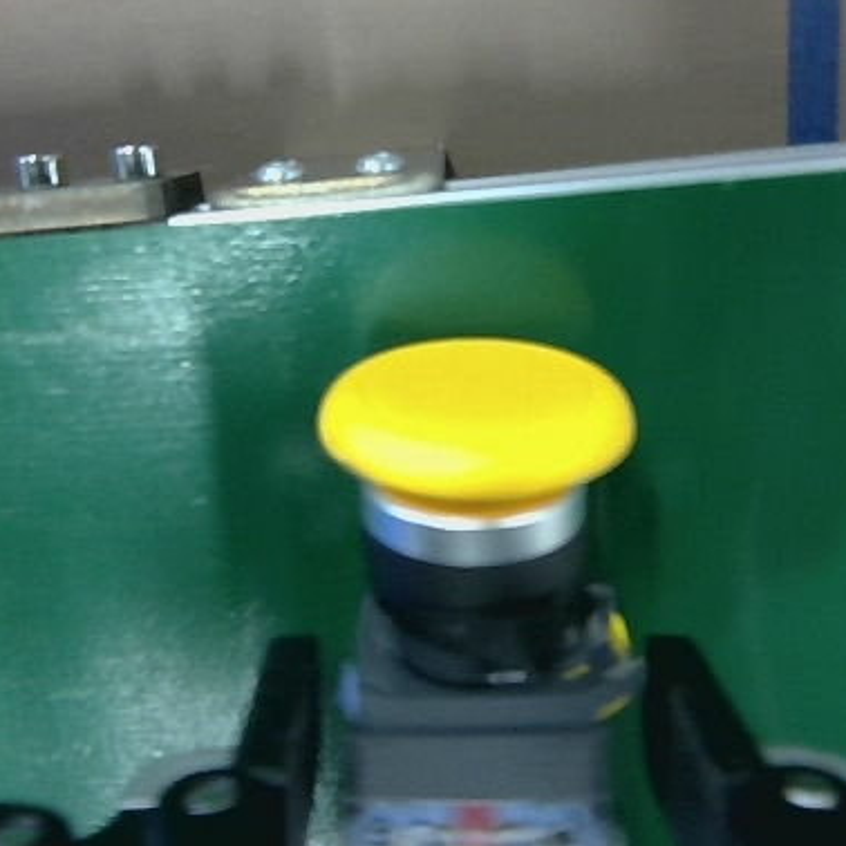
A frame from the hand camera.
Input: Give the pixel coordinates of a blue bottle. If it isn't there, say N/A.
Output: N/A
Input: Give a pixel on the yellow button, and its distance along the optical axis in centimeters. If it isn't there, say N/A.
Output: 477,417, 12.9 centimetres
